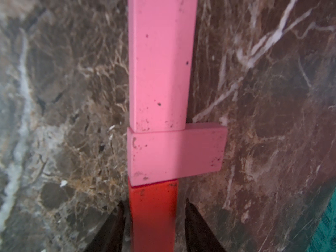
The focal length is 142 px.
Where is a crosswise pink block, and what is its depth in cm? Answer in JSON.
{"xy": [176, 152], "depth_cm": 8.3}
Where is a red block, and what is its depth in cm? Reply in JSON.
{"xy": [153, 213], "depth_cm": 8.9}
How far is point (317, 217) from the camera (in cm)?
20.9
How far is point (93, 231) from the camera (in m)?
0.095
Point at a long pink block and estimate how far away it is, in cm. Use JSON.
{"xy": [160, 65], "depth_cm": 6.6}
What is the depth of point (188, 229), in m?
0.082
